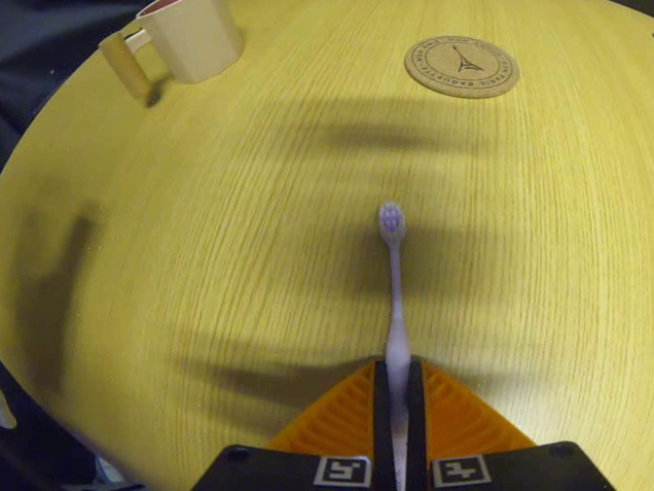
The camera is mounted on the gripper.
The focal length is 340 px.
In this image, the depth of the toothbrush at column 395, row 302 is roughly 162 millimetres.
Measured from the camera, the closer of the desktop at column 601, row 260 and the spot at column 186, row 159 is the desktop at column 601, row 260.
The camera sees the spot at column 603, row 58 at a depth of 191 millimetres.
